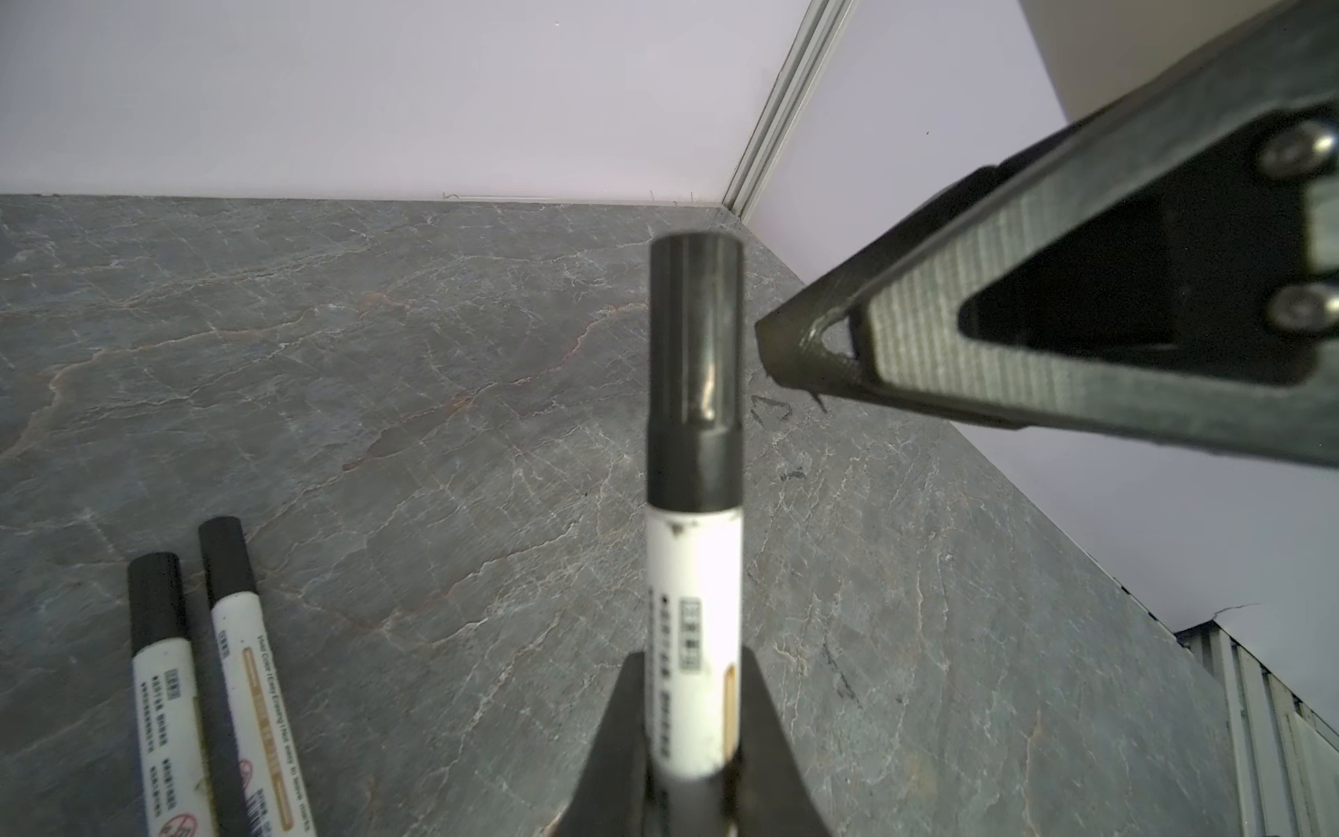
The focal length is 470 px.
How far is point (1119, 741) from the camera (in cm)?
32.8
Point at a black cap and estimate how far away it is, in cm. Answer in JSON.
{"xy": [230, 577], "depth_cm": 18.1}
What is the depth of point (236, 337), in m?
0.26
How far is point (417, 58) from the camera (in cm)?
35.4
